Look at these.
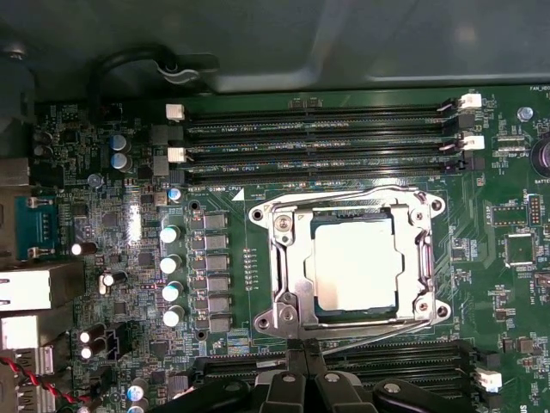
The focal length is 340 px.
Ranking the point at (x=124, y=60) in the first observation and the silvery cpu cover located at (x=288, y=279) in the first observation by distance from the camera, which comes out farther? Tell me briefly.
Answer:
The silvery cpu cover located at (x=288, y=279) in the first observation is further.
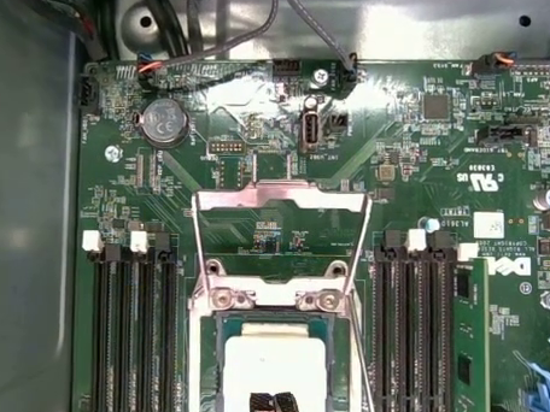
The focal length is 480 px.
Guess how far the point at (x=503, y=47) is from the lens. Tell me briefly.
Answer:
Roughly 23.8cm from the viewpoint.
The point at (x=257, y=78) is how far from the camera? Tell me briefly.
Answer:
Maybe 21.9cm.
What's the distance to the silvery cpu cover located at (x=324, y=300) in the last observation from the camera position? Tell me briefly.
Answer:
The camera is 20.7cm from the silvery cpu cover located at (x=324, y=300) in the last observation.
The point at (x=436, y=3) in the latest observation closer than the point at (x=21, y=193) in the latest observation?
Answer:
no
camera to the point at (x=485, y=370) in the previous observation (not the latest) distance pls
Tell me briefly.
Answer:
Depth: 16.3cm.
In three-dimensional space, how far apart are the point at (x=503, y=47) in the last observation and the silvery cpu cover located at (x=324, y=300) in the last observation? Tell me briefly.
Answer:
Straight line: 15.0cm.
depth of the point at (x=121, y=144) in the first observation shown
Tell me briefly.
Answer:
Roughly 16.5cm from the viewpoint.
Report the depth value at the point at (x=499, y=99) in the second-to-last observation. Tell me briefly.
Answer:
The camera is 18.1cm from the point at (x=499, y=99) in the second-to-last observation.
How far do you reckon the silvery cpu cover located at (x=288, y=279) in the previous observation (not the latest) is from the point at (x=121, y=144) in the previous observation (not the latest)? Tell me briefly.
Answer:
That's roughly 10.5cm.
